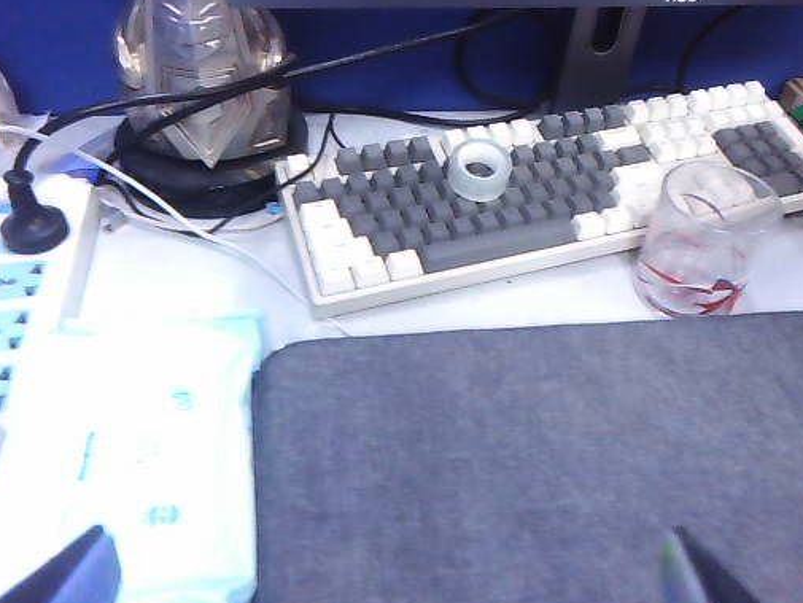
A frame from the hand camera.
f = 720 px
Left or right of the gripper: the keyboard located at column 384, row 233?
Left.
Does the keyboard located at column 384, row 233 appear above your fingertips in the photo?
Yes.
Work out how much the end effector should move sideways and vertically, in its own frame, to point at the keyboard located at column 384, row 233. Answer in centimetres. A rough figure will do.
Left by 4 cm, down by 15 cm.
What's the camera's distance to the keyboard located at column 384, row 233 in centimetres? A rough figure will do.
50 cm.
